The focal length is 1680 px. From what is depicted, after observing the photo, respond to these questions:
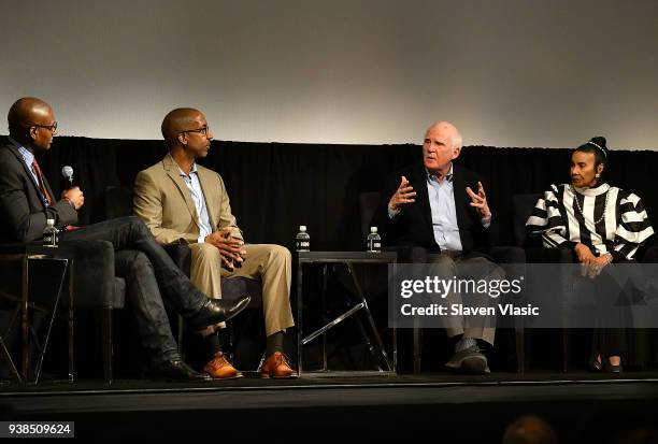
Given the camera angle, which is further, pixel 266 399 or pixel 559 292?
pixel 559 292

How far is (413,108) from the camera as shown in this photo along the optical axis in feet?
33.2

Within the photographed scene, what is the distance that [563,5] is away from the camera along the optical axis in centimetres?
1042

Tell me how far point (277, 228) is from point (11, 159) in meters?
2.41

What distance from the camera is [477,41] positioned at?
404 inches

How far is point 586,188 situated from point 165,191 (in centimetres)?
237

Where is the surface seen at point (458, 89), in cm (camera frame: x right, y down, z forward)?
(79, -80, 1022)

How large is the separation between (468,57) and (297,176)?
55.6 inches

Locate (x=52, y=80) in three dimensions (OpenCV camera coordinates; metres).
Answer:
(-1.52, -0.78, 9.24)

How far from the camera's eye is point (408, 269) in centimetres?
819

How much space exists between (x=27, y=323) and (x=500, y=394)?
1969mm

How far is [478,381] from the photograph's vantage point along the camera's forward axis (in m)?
7.29

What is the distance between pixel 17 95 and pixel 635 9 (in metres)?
3.95

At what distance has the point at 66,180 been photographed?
350 inches

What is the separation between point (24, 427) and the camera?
5.57 meters

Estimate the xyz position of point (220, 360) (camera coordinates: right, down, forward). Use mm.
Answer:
(-478, 614, 7448)

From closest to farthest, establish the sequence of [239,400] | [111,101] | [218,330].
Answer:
[239,400]
[218,330]
[111,101]

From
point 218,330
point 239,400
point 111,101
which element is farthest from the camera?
point 111,101

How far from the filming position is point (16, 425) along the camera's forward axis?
219 inches

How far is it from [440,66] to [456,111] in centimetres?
29

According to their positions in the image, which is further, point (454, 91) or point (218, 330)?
point (454, 91)

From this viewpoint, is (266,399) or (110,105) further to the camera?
(110,105)

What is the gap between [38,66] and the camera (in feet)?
30.2
